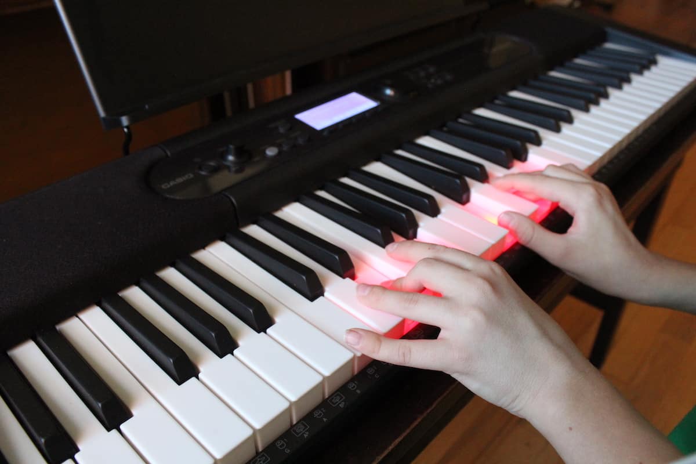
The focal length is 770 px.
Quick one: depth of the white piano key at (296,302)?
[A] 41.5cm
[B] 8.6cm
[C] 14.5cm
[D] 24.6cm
A
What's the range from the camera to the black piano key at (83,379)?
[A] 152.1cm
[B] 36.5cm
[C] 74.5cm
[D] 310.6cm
B
